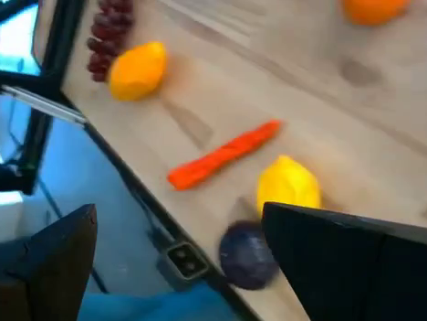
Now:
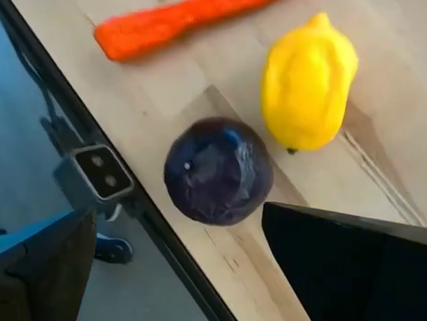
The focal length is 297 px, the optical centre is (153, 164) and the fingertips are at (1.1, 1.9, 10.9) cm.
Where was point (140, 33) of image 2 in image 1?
[191, 173]
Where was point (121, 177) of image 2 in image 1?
[198, 263]
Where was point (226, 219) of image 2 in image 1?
[259, 285]
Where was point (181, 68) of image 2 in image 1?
[221, 187]
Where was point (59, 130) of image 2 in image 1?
[157, 237]
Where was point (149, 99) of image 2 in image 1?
[205, 208]
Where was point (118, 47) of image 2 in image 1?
[181, 182]
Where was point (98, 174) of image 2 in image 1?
[181, 263]
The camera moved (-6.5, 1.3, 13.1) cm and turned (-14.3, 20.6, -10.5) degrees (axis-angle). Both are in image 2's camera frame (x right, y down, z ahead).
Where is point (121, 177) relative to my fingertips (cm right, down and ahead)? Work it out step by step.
In image 1: (198, 263)
Lens distortion: small
Without the rotation = (198, 263) rotated by (14.3, -20.6, 10.5) degrees = (79, 183)
Disparity in x = 79 − 121 = -42 px
Pixels from centre = 79 − 153 = -74 px
Depth = (focal length × move right − pixels from centre × move ahead) ÷ disparity = (297 × (-6.5) − (-74) × 13.1) ÷ (-42) = (-1930.5 − (-969.4)) ÷ (-42) = -961.1 ÷ (-42) = 22.9 cm
Right of the camera = (x − centre x) × depth ÷ focal length = (121 − 153) × 22.9 ÷ 297 = -2.5 cm
Down from the camera = (y − centre y) × depth ÷ focal length = (177 − 164) × 22.9 ÷ 297 = 1.0 cm
Offset = (right, down, depth) − fingertips = (-2.5, 1.0, 22.9) − (1.1, 1.9, 10.9) = (-3.6, -0.9, 12.0) cm
Is that point where the fingertips would close? no
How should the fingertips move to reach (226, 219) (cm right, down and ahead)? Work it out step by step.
In image 1: (259, 285)
Lens distortion: small
Without the rotation = (259, 285) rotated by (14.3, -20.6, 10.5) degrees = (130, 207)
Disparity in x = 130 − 226 = -96 px
Pixels from centre = 130 − 153 = -23 px
Depth = (focal length × move right − pixels from centre × move ahead) ÷ disparity = (297 × (-6.5) − (-23) × 13.1) ÷ (-96) = (-1930.5 − (-301.3)) ÷ (-96) = -1629.2 ÷ (-96) = 17.0 cm
Right of the camera = (x − centre x) × depth ÷ focal length = (226 − 153) × 17.0 ÷ 297 = 4.2 cm
Down from the camera = (y − centre y) × depth ÷ focal length = (219 − 164) × 17.0 ÷ 297 = 3.1 cm
Offset = (right, down, depth) − fingertips = (4.2, 3.1, 17.0) − (1.1, 1.9, 10.9) = (3.1, 1.2, 6.1) cm
Is that point where the fingertips would close? no
